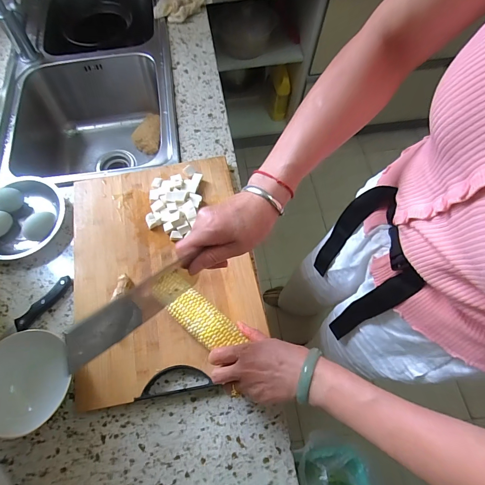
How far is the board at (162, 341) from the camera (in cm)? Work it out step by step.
Endpoints: (133, 172), (133, 402)
True size ≈ 38.8 cm
Apparent size = 402 − 172 = 230 px
Focal length ≈ 310 px
Distance from the camera = focal length × true size / apparent size = 310 × 38.8 / 230 = 52.3 cm
